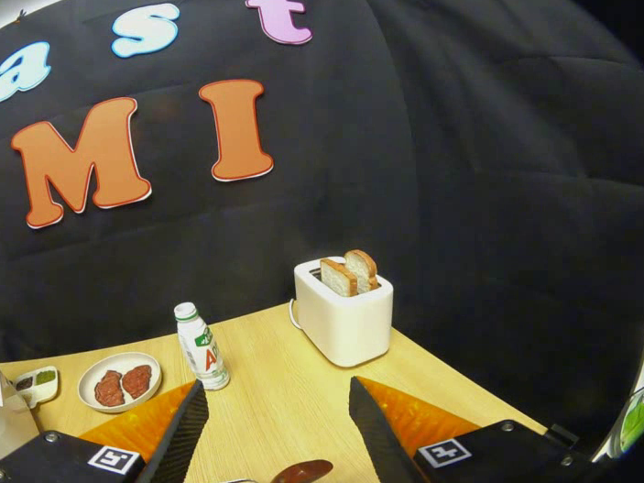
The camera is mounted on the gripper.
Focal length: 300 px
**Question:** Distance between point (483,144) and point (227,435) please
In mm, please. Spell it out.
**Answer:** nine hundred ninety-seven millimetres

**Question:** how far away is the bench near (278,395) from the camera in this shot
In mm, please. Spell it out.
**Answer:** four hundred thirty-three millimetres

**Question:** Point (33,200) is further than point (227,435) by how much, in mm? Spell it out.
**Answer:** one hundred thirty-six millimetres

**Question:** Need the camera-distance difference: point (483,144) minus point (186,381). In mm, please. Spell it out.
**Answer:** two hundred seventy millimetres

